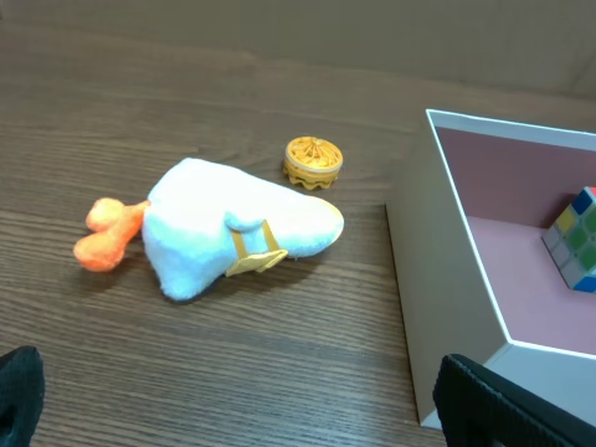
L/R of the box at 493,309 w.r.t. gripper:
right
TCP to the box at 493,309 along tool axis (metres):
0.064
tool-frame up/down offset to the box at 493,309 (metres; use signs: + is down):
0.033
